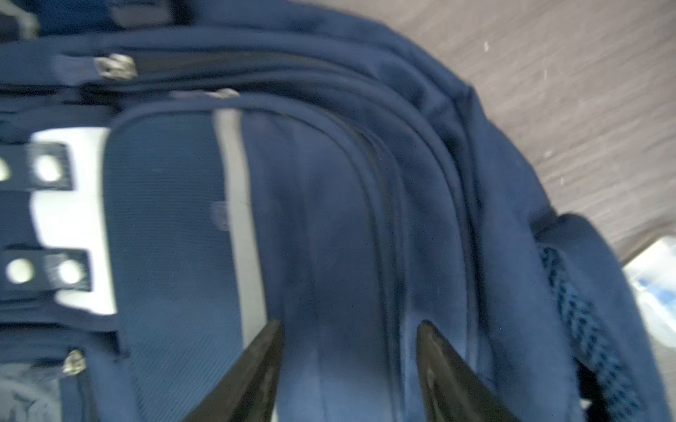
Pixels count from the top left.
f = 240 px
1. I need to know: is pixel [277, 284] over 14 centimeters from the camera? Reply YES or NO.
NO
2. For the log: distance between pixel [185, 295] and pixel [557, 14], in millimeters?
226
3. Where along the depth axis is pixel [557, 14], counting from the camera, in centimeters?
12.1
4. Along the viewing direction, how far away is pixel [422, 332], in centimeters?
8.7
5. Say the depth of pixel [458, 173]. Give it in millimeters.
103
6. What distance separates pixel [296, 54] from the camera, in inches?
4.2
